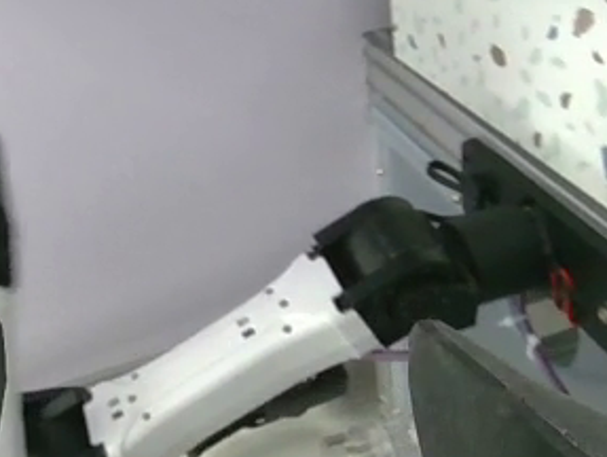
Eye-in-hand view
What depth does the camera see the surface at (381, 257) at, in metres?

0.517 metres.

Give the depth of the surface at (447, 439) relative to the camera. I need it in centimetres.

12.4 centimetres.

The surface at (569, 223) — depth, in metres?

0.538 metres.

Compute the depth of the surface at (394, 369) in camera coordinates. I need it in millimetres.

1006 millimetres.

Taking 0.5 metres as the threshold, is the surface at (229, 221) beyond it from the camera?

Yes.

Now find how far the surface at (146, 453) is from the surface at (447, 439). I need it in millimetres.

440 millimetres.

